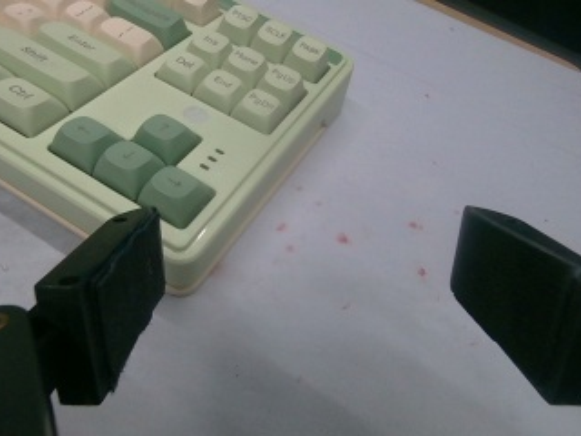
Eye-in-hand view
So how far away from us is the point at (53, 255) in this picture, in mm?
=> 133 mm
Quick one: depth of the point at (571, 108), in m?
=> 0.326 m
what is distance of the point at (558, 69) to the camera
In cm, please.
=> 37.0 cm
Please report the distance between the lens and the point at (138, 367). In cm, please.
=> 11.8 cm
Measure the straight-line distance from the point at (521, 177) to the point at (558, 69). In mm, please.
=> 200 mm
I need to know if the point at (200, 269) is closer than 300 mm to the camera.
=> yes
